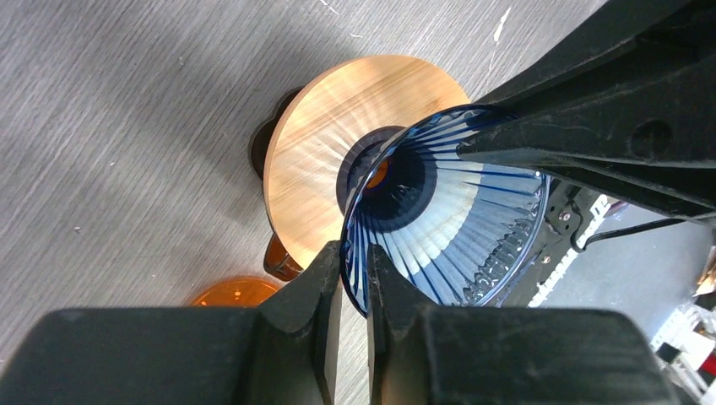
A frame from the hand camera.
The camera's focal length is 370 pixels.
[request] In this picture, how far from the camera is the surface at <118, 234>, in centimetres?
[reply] 23 cm.
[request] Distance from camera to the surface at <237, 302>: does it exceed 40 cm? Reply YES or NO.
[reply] NO.
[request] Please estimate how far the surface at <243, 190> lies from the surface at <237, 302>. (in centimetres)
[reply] 8 cm.
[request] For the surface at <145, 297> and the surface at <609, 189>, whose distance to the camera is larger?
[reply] The surface at <145, 297>.
